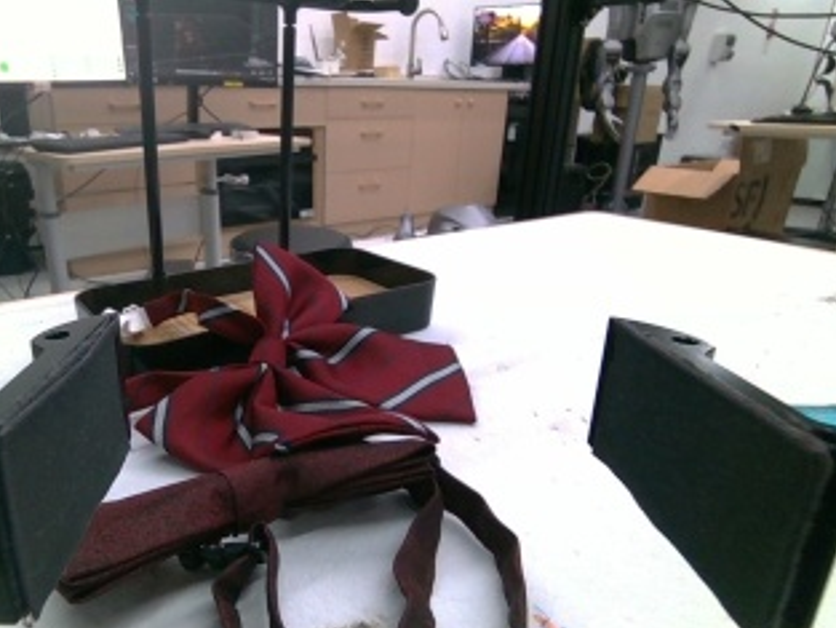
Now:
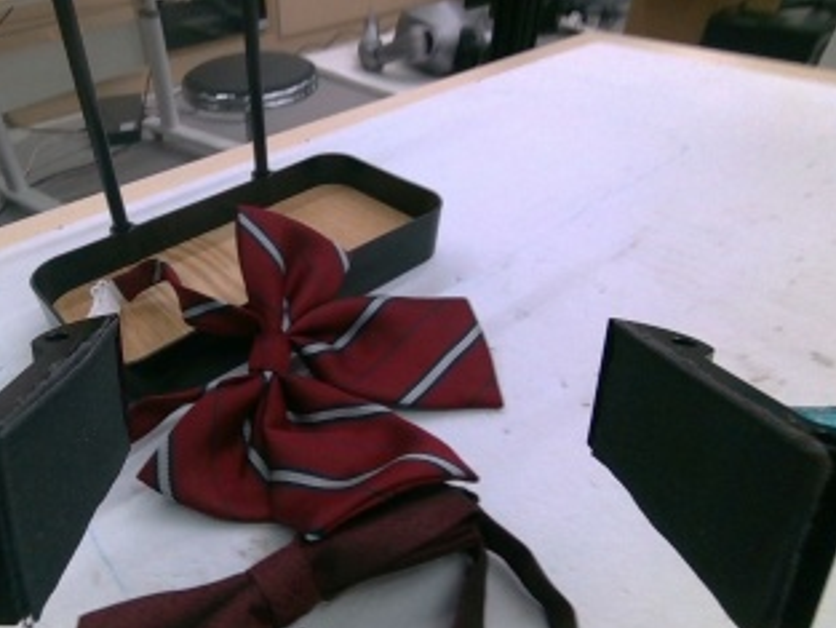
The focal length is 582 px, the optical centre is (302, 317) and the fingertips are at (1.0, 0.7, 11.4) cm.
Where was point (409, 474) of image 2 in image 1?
[374, 418]
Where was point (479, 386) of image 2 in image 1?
[455, 403]
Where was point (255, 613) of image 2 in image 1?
[219, 494]
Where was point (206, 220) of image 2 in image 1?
[233, 285]
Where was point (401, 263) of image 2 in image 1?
[399, 325]
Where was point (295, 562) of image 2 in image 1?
[261, 466]
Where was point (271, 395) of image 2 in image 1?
[265, 382]
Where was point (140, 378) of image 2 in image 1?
[147, 366]
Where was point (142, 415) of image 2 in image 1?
[146, 387]
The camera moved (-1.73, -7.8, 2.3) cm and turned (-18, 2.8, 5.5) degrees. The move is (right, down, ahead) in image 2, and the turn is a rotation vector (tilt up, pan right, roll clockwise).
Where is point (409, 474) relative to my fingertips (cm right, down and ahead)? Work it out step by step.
In image 1: (374, 418)
Lens distortion: small
Without the rotation = (374, 418) rotated by (18, -2.8, -5.5) degrees = (345, 228)
Disparity in y = 228 - 474 = -246 px
Pixels from centre = 228 - 317 = -89 px
Depth = (focal length * move down - pixels from centre * move ahead) / disparity = (582 * (-7.8) - (-89) * 2.3) / (-246) = (-4539.6 - (-204.7)) / (-246) = -4334.9 / (-246) = 17.6 cm
Right of the camera = (x - centre x) * depth / focal length = (409 - 302) * 17.6 / 582 = 3.2 cm
Down from the camera = (y - centre y) * depth / focal length = (474 - 317) * 17.6 / 582 = 4.7 cm
Offset = (right, down, depth) - fingertips = (3.2, 4.7, 17.6) - (1.0, 0.7, 11.4) = (2.2, 4.0, 6.2) cm
Between the fingers? no
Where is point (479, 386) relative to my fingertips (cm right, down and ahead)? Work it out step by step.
In image 1: (455, 403)
Lens distortion: small
Without the rotation = (455, 403) rotated by (18, -2.8, -5.5) degrees = (424, 205)
Disparity in y = 205 - 386 = -181 px
Pixels from centre = 205 - 317 = -112 px
Depth = (focal length * move down - pixels from centre * move ahead) / disparity = (582 * (-7.8) - (-112) * 2.3) / (-181) = (-4539.6 - (-257.6)) / (-181) = -4282 / (-181) = 23.7 cm
Right of the camera = (x - centre x) * depth / focal length = (479 - 302) * 23.7 / 582 = 7.2 cm
Down from the camera = (y - centre y) * depth / focal length = (386 - 317) * 23.7 / 582 = 2.8 cm
Offset = (right, down, depth) - fingertips = (7.2, 2.8, 23.7) - (1.0, 0.7, 11.4) = (6.2, 2.1, 12.3) cm
Between the fingers? no
